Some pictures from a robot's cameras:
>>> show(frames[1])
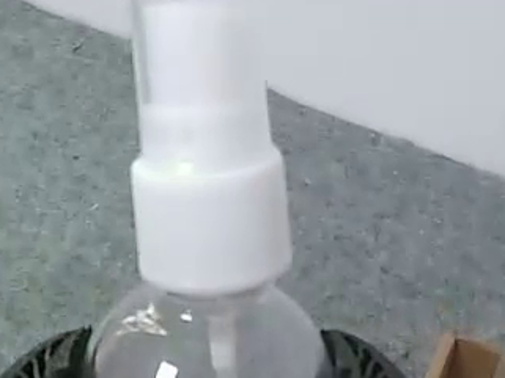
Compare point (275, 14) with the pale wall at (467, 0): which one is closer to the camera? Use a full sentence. From the camera's viewpoint, the closer of point (275, 14) and the pale wall at (467, 0) is the pale wall at (467, 0).
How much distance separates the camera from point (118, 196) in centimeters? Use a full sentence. From where the picture was taken, point (118, 196) is about 45.9cm away.
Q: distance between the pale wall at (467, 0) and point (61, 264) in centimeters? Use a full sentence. In the real scene, the pale wall at (467, 0) and point (61, 264) are separated by 29.9cm, point to point.
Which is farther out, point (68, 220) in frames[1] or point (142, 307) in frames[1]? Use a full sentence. Looking at point (68, 220) in frames[1] and point (142, 307) in frames[1], the one further back is point (68, 220) in frames[1].
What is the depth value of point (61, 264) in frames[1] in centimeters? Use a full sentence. The camera is separated from point (61, 264) in frames[1] by 42.1cm.
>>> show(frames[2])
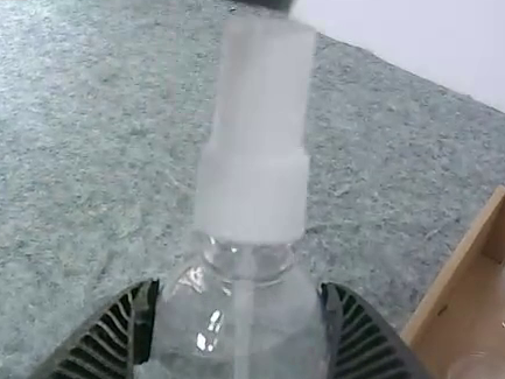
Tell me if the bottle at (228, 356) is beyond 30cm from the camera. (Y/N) N.
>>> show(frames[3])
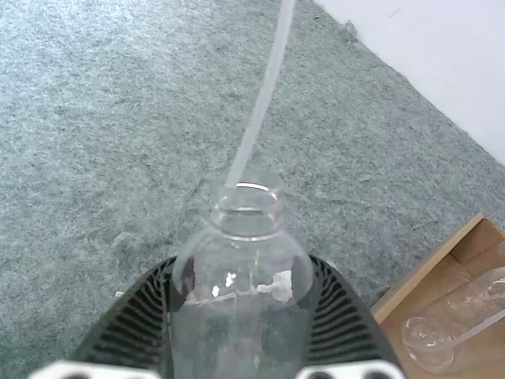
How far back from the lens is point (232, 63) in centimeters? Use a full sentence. The depth of point (232, 63) is 36.2cm.
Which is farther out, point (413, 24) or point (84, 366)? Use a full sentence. Between point (413, 24) and point (84, 366), the greater distance from the camera belongs to point (413, 24).
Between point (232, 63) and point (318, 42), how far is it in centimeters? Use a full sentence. The Euclidean distance from point (318, 42) to point (232, 63) measures 12.1cm.
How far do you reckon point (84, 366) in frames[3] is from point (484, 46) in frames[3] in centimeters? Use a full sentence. Between point (84, 366) in frames[3] and point (484, 46) in frames[3], the distance is 43.9cm.
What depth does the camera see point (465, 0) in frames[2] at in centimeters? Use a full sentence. The z-distance from the camera to point (465, 0) in frames[2] is 39.7cm.
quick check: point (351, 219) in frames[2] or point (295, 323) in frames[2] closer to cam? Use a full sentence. Between point (351, 219) in frames[2] and point (295, 323) in frames[2], the one more in the foreground is point (295, 323) in frames[2].
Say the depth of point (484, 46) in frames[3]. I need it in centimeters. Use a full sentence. The depth of point (484, 46) in frames[3] is 36.6cm.
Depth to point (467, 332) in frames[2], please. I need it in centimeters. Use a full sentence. In camera coordinates, point (467, 332) in frames[2] has a depth of 25.6cm.
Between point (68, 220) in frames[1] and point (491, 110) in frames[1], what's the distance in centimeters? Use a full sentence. The distance separating point (68, 220) in frames[1] and point (491, 110) in frames[1] is roughly 29.2cm.
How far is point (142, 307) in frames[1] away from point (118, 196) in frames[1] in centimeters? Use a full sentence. The Euclidean distance from point (142, 307) in frames[1] to point (118, 196) in frames[1] measures 35.4cm.
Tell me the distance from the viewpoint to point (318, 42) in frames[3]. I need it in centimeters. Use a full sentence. Point (318, 42) in frames[3] lies at roughly 42.0cm from the camera.
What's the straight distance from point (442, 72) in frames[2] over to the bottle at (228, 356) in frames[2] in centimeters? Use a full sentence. Between point (442, 72) in frames[2] and the bottle at (228, 356) in frames[2], the distance is 37.3cm.
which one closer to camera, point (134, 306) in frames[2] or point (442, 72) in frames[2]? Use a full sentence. Of point (134, 306) in frames[2] and point (442, 72) in frames[2], the one in front from the camera's view is point (134, 306) in frames[2].
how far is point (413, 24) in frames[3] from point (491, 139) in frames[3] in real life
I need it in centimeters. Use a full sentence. Point (413, 24) in frames[3] lies at a distance from point (491, 139) in frames[3] of about 15.4cm.
